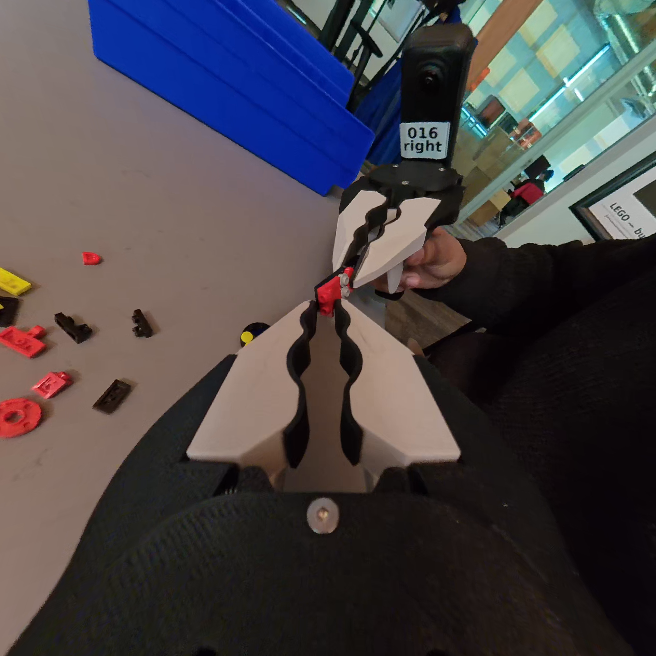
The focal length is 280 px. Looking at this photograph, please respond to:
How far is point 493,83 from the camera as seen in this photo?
424.2 cm

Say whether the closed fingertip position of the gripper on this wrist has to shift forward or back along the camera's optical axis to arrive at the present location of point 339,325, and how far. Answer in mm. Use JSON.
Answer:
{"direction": "back", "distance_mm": 27}

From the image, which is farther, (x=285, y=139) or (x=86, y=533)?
(x=285, y=139)

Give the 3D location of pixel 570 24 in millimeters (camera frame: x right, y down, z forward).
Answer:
(3418, -4280, 3880)

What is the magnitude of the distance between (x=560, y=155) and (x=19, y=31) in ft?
15.575

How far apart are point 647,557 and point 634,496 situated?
0.089 feet

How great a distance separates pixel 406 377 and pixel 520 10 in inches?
114.62

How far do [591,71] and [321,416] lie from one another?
6303 mm

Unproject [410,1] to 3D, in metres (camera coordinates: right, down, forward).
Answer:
(1.177, -4.652, 3.926)

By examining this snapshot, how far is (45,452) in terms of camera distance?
0.391 ft

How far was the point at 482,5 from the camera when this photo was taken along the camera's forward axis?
148.19 inches

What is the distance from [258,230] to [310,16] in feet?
20.316

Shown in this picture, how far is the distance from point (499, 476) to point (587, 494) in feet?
0.543

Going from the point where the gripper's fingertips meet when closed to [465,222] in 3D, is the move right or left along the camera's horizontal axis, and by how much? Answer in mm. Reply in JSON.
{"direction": "right", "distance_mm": 2060}

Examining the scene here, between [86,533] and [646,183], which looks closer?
[86,533]

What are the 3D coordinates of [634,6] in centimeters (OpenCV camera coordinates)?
(359.5, -377.2, 323.0)

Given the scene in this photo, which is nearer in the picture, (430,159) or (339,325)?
(339,325)

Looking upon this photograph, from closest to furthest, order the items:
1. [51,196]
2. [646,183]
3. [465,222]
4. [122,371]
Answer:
[122,371]
[51,196]
[646,183]
[465,222]

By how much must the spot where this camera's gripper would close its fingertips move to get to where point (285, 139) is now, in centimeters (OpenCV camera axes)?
(-5.0, -20.8, 17.3)

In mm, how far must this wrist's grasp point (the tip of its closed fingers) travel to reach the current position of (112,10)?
328

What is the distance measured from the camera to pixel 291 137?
0.323 m

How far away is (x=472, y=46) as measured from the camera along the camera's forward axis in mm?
177

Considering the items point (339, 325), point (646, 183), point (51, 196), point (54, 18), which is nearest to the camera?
point (339, 325)

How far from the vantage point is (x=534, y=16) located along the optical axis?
3912mm

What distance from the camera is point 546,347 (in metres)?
0.263

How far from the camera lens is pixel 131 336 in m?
0.162

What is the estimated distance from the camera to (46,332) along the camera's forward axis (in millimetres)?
140
